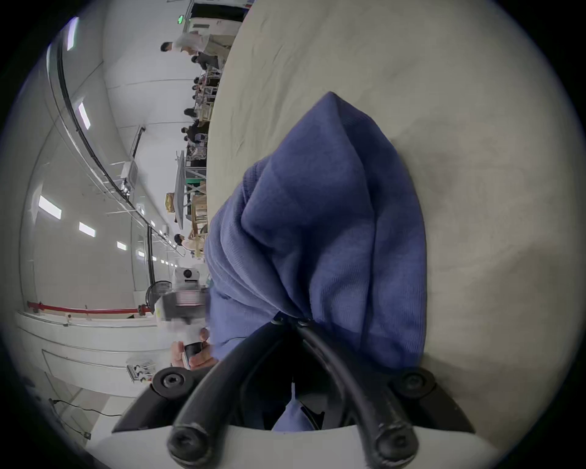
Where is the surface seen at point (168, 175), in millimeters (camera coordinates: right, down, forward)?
(-8098, -3843, 9021)

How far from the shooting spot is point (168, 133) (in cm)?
624.4

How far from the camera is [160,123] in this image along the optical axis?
5.42 metres

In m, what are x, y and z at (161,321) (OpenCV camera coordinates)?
(-0.199, 0.131, 0.192)

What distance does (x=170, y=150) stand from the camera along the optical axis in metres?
7.50

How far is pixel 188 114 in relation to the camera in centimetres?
354.5

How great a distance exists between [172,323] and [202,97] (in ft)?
19.11

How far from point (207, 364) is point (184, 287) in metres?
0.14

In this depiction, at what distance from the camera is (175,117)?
5.48 metres

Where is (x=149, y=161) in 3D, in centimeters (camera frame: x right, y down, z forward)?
(-857.4, -437.2, 739.0)

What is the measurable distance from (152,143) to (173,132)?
4.889ft

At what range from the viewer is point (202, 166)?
711.5 cm

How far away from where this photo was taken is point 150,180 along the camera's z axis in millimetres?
8129

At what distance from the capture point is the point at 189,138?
4.45 m

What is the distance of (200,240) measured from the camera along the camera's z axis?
12.194ft
